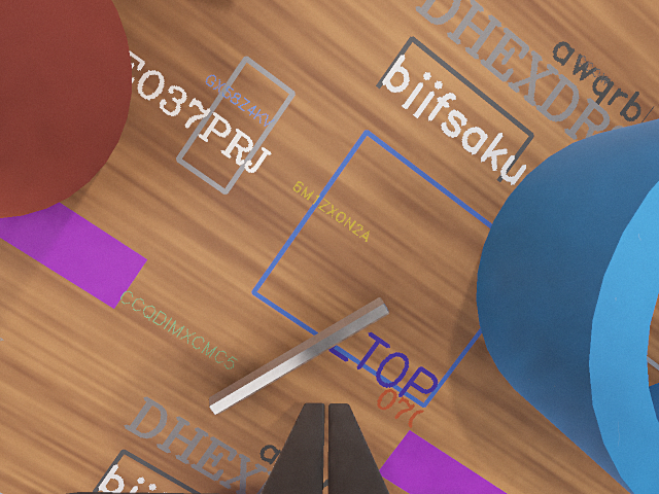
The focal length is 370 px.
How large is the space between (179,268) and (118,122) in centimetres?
4.4

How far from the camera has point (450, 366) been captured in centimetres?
12.1

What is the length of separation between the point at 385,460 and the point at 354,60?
0.128 meters

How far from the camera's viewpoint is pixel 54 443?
11.6 centimetres

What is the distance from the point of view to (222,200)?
0.110m

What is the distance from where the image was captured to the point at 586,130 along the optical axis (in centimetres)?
11.5

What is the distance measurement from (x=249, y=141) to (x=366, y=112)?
0.036 meters

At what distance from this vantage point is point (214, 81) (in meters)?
0.106

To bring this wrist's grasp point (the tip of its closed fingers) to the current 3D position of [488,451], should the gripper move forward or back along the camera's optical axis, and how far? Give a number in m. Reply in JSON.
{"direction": "forward", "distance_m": 0.021}

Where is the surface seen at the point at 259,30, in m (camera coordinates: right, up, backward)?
(-0.020, 0.062, -0.106)

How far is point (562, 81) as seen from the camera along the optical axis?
112mm

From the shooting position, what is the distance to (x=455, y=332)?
0.393ft

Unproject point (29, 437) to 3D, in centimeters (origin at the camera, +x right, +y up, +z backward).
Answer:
(-9.4, -6.0, -11.5)

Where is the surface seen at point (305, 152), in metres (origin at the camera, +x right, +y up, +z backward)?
(-0.007, 0.028, -0.110)

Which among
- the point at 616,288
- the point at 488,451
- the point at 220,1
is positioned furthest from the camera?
the point at 488,451

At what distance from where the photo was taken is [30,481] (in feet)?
0.384

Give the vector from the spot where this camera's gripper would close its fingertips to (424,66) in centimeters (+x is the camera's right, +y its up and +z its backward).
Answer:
(2.9, 10.0, -0.5)

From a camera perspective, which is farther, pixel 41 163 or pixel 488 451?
pixel 488 451

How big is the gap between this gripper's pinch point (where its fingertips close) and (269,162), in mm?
74

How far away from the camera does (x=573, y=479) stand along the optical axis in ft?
0.422

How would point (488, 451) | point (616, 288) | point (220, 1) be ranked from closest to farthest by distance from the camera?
point (616, 288), point (220, 1), point (488, 451)

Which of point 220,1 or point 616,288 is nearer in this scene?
point 616,288

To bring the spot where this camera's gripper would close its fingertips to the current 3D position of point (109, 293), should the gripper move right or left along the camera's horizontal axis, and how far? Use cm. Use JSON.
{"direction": "left", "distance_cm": 6.6}

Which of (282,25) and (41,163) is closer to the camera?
(41,163)

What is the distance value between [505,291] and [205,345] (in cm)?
9.0

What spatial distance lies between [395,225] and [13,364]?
0.408 feet

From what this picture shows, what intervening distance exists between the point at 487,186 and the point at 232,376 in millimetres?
100
